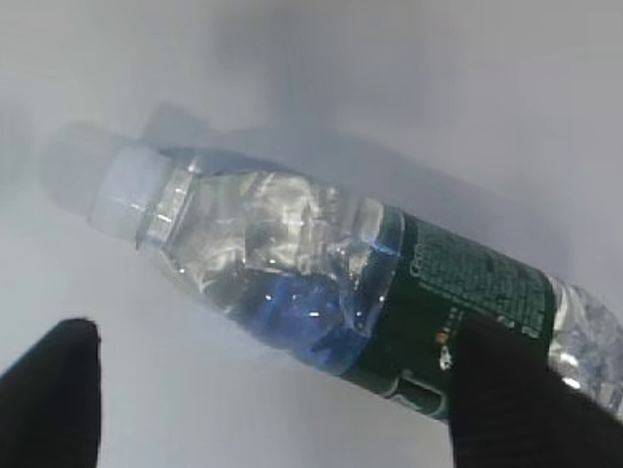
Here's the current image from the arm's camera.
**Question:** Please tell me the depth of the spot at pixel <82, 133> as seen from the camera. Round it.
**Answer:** 29 centimeters

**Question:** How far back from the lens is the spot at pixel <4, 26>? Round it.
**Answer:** 28 centimeters

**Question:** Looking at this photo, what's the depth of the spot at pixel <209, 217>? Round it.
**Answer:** 25 centimeters

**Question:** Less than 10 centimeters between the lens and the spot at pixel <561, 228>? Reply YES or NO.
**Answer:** NO

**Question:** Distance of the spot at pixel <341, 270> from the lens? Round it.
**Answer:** 25 centimeters

